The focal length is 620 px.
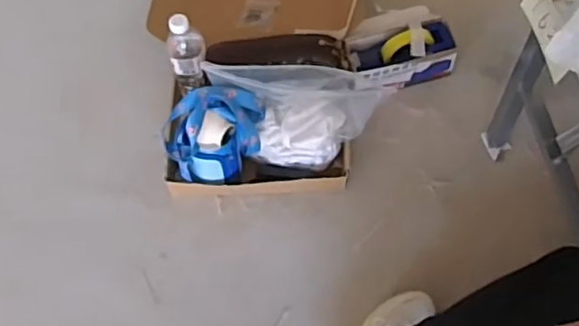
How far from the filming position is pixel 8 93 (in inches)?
50.90

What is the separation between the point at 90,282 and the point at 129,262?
0.066 meters

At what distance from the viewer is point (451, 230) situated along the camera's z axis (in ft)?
3.487

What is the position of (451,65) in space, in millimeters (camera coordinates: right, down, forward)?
(319, -191, 1176)

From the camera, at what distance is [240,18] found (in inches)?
48.67

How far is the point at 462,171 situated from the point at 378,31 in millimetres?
305

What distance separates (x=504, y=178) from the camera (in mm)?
1111

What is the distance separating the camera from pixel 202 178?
1.058 metres

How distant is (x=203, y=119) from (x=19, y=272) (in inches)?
16.03

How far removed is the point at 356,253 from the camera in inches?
41.43

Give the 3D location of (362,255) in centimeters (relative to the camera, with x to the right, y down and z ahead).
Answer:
(12.4, 14.8, 105.0)

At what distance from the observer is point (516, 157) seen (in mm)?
1123

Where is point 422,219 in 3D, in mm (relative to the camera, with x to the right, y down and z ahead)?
(233, 95, 1077)

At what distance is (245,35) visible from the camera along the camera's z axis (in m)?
1.240

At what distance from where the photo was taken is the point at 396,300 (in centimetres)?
99.8
